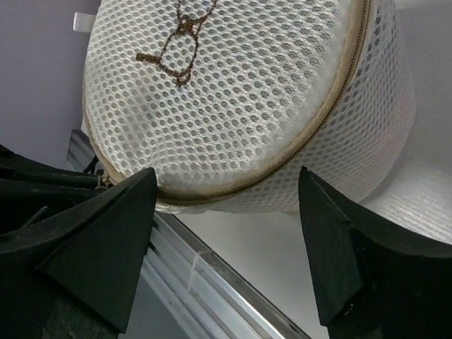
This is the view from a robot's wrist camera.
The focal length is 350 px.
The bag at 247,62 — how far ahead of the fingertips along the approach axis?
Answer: 32 mm
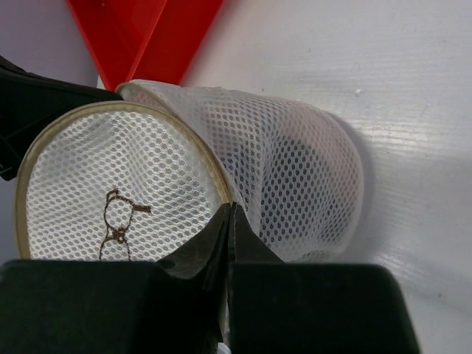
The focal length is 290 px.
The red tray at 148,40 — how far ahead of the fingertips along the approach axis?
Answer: 265 mm
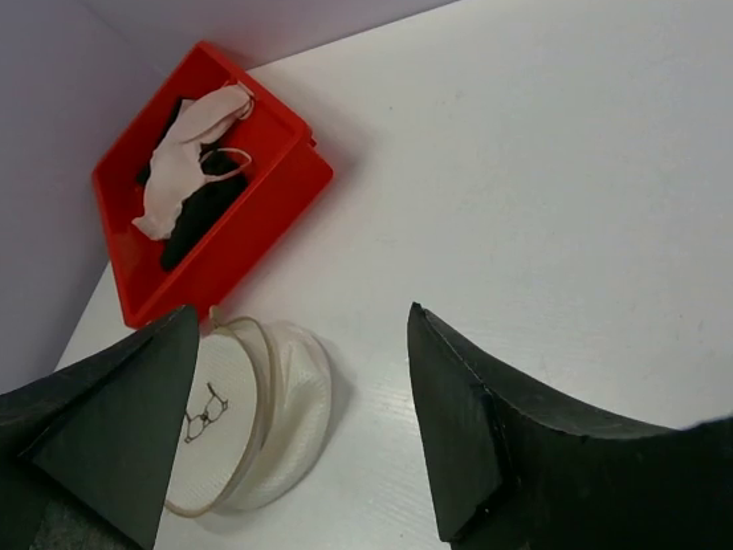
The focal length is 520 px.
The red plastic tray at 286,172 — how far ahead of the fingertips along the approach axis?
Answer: 329 mm
